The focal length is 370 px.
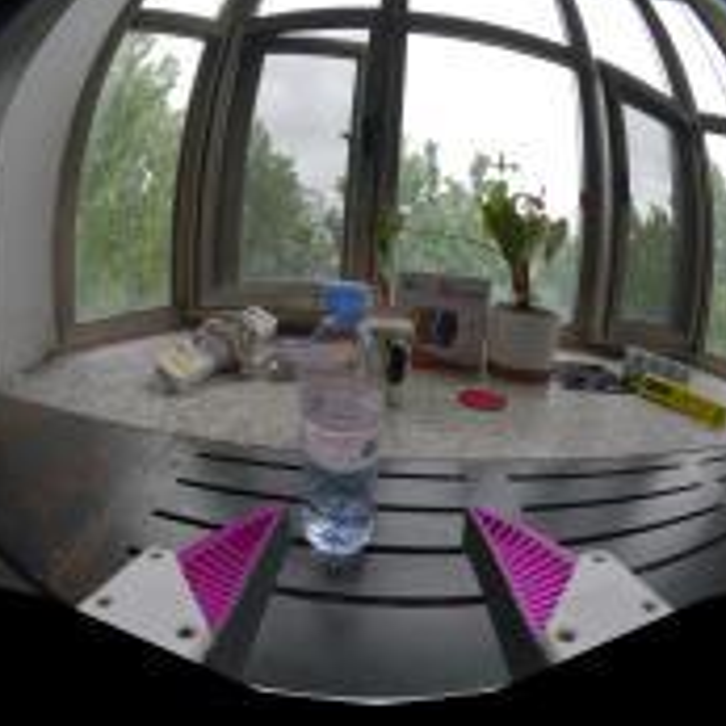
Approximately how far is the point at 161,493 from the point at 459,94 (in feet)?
4.23

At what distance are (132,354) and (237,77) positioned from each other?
0.94 metres

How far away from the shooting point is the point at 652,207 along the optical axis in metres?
0.93

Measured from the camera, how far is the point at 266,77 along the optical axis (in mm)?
915

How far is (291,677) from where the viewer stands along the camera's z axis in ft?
0.51

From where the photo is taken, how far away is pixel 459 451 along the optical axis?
45.5 cm

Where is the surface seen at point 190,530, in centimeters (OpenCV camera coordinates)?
(-15.7, 15.0, 28.0)

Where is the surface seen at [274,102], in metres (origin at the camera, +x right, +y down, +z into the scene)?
(-0.297, -0.851, 0.947)

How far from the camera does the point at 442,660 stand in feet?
0.57

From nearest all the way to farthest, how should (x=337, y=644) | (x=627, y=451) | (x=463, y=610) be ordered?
(x=337, y=644) < (x=463, y=610) < (x=627, y=451)

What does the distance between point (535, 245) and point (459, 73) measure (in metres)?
0.72

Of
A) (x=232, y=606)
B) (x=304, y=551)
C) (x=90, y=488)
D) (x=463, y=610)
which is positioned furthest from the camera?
(x=90, y=488)

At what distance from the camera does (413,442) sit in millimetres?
478

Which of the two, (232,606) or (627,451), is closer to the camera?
(232,606)

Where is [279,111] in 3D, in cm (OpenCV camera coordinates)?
(-28.0, -81.5, 95.6)

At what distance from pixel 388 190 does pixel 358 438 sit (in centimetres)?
97.4

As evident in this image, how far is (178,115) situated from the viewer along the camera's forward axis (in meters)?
0.90

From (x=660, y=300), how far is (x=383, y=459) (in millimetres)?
1309

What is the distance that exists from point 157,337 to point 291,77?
954mm

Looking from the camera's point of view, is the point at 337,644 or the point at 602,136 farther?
the point at 602,136

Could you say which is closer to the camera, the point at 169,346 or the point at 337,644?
the point at 337,644

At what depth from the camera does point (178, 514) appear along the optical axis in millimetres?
300

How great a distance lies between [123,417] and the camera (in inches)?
18.93
